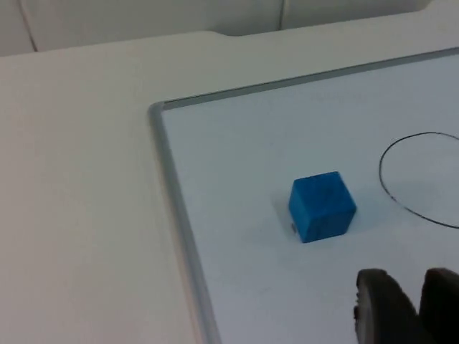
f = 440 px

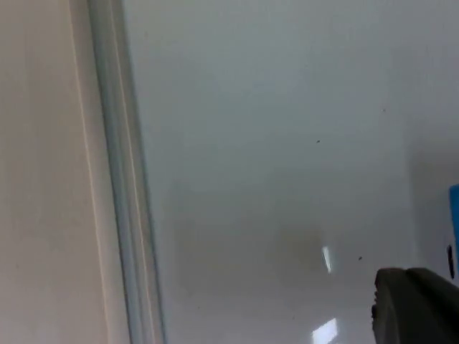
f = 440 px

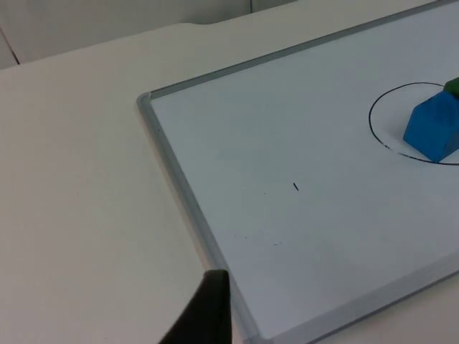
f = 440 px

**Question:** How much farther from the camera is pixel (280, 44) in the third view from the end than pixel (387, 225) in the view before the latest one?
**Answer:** 53.3 centimeters.

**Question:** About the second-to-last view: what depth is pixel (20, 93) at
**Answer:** 14.8 centimeters.

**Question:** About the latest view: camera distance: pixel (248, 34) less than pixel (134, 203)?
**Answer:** No.

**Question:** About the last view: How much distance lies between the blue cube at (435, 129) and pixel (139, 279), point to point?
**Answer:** 34.2 centimeters.

